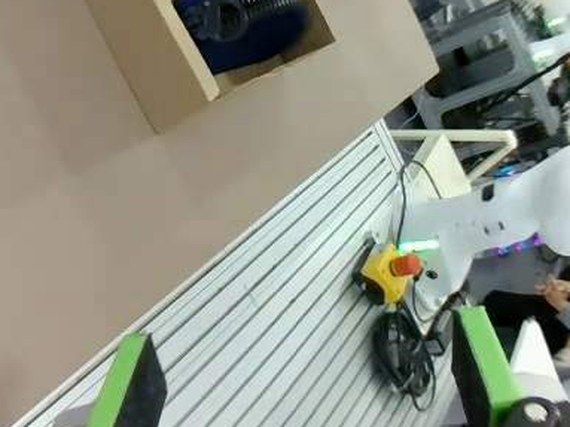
- depth margin pixel x=171, y=414 over pixel x=52, y=287: 20.4 cm
- depth to pixel x=14, y=390: 35.7 cm
- pixel x=173, y=148/pixel x=298, y=52 farther from lens: pixel x=298, y=52
- farther item, pixel x=524, y=418 vs pixel x=66, y=125: pixel x=66, y=125
- line length pixel x=52, y=287 to pixel x=171, y=414: 27.5 cm
- dist pixel x=14, y=390 to pixel x=66, y=125: 22.4 cm
- point-to-point distance pixel x=524, y=418–pixel x=173, y=148: 46.7 cm
